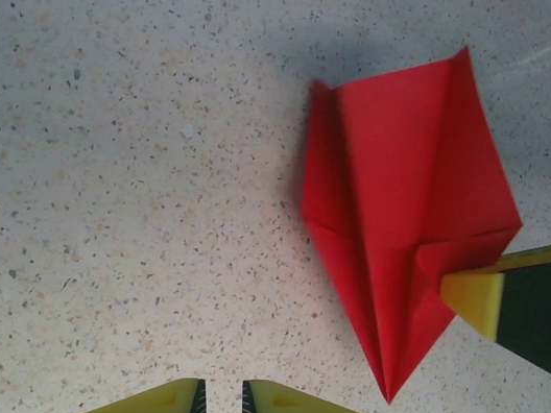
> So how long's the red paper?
14.9 cm.
